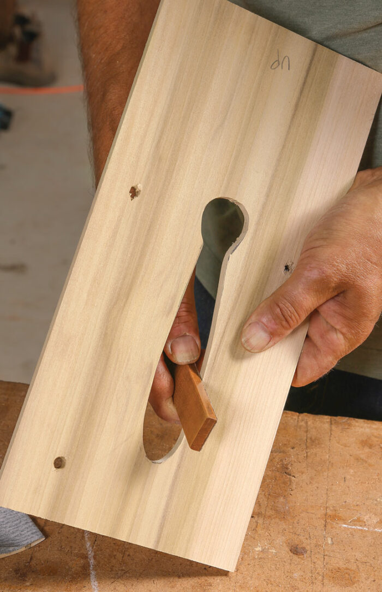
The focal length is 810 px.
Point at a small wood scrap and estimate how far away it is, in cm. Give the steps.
Position in the image: (192, 406)
Edges: (184, 365), (201, 449)
Size in the image = √((201 - 184)² + (449 - 365)²) = 86 px
True size ≈ 4.5 cm
Depth = focal length × true size / size in the image = 810 × 4.5 / 86 = 42.4 cm
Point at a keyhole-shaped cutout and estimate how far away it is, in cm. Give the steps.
Position in the image: (209, 270)
Edges: (154, 460), (230, 201)
Size in the image = √((230 - 154)² + (460 - 201)²) = 270 px
True size ≈ 19.2 cm
Depth = focal length × true size / size in the image = 810 × 19.2 / 270 = 57.6 cm
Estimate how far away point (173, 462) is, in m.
0.454
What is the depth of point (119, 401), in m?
0.445
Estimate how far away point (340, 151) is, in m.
0.467
